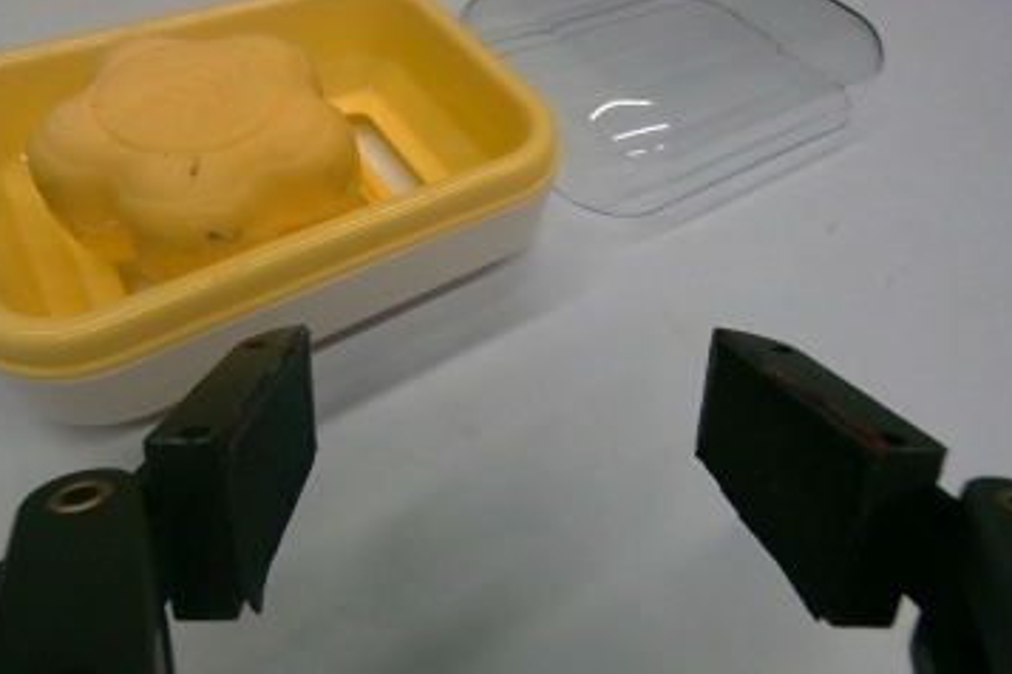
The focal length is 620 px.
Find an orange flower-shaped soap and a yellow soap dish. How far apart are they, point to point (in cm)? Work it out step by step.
Orange flower-shaped soap: pixel (194, 145), depth ≈ 11.6 cm
Yellow soap dish: pixel (471, 208), depth ≈ 13.2 cm
Offset in the image plane ≈ 5.4 cm
Depth offset = 13.2 − 11.6 = 1.6 cm
Total distance = √(offset in the image plane² + depth offset²) = √(5.4² + 1.6²) = 5.6 cm
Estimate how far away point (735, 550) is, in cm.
12.7
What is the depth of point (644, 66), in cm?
22.5
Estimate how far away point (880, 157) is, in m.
0.206
